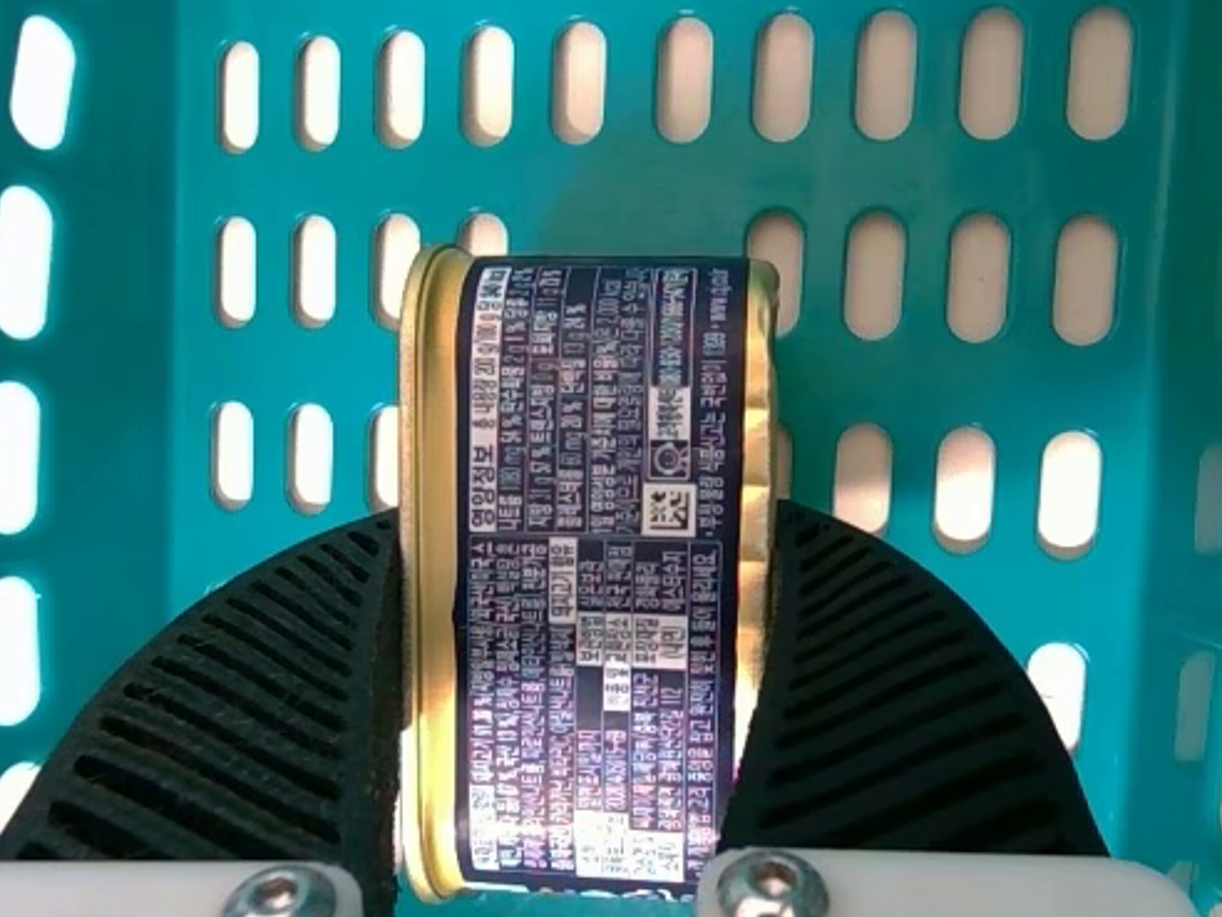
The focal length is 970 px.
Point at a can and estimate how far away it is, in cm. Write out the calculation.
Location: (587, 398)
Opposite edges: (577, 888), (589, 260)
Size in pixels = √((589 - 577)² + (888 - 260)²) = 628 px
Physical size ≈ 8.7 cm
Depth = focal length × physical size / size in pixels = 970 × 8.7 / 628 = 13.4 cm
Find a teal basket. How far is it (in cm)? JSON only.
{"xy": [1143, 262], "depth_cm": 16.9}
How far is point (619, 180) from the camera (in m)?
0.179
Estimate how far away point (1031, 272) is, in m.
0.171
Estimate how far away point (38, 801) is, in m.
0.082
